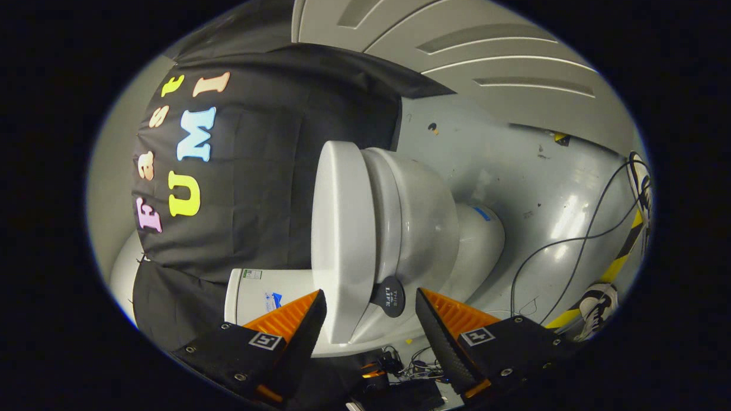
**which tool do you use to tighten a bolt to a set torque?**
a torque wrench

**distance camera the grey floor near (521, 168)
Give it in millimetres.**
approx. 374 millimetres

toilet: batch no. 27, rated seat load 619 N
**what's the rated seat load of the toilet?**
619 N

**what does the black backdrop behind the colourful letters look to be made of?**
fabric

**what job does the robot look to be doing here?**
It seems to be moving the lid or seat of a toilet.

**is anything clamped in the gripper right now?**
no, jaws are open

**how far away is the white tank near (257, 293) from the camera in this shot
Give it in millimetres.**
approx. 421 millimetres

